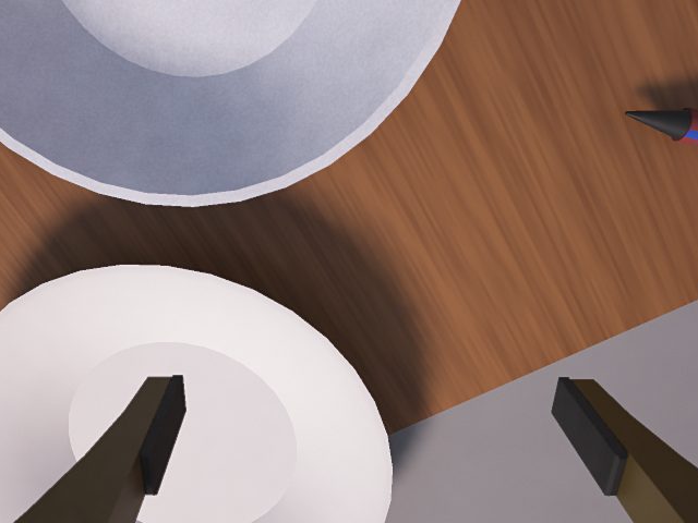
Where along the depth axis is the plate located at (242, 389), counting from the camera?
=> 180mm.
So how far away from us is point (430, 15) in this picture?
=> 124mm.
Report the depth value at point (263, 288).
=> 172mm.
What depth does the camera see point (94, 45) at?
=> 143mm.
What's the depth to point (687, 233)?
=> 164mm.
